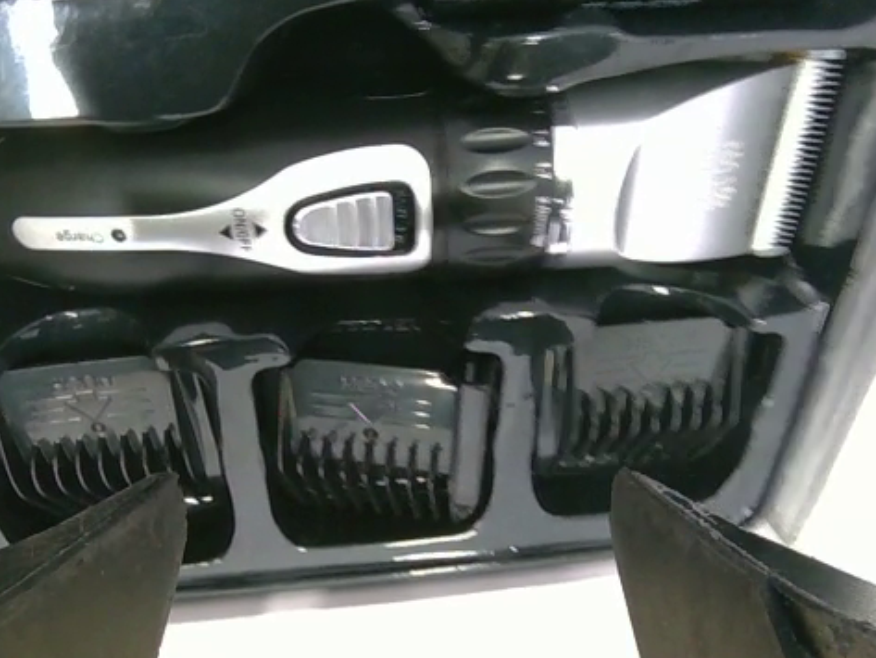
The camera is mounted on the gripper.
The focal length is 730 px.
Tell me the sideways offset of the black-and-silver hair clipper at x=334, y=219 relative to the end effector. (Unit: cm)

left: 1 cm

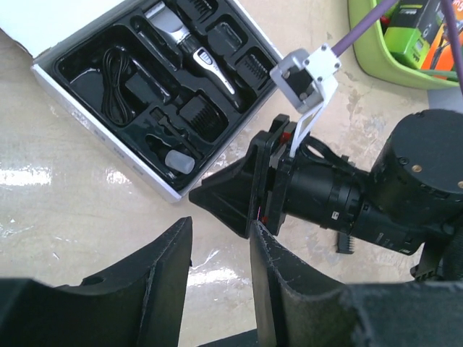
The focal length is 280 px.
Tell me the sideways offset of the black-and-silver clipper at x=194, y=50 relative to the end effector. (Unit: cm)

left: 5 cm

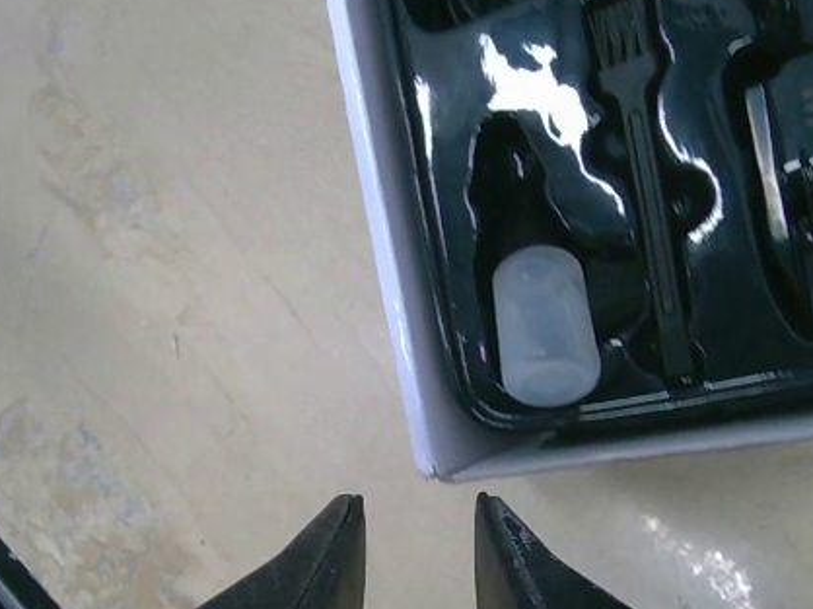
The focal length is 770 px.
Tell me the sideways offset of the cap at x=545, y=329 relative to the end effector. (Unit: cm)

right: 3 cm

